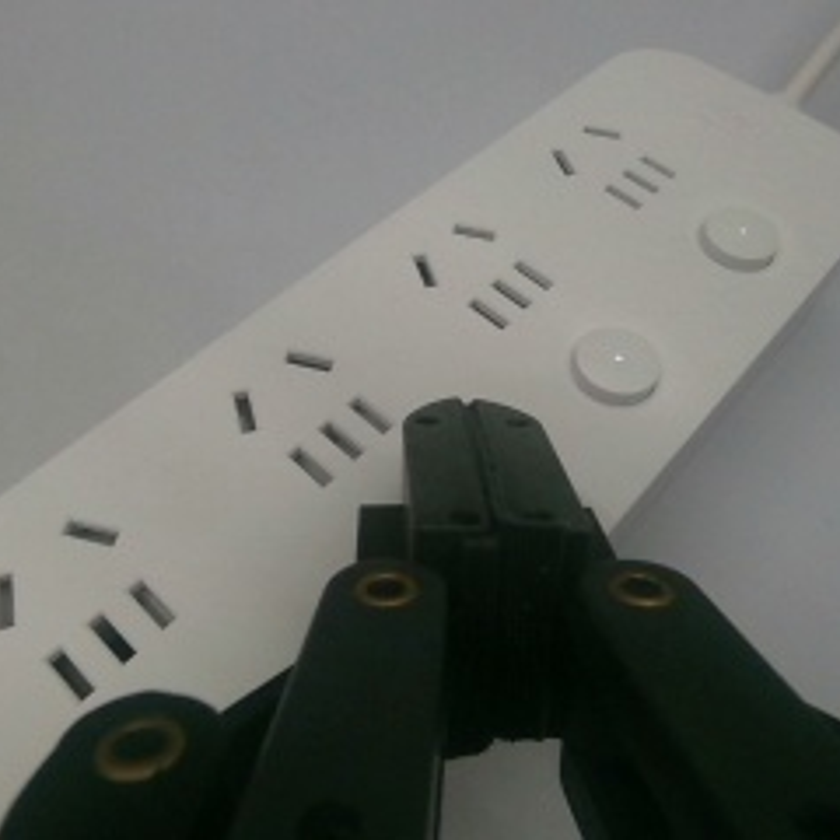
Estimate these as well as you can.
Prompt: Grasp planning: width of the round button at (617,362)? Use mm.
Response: 14

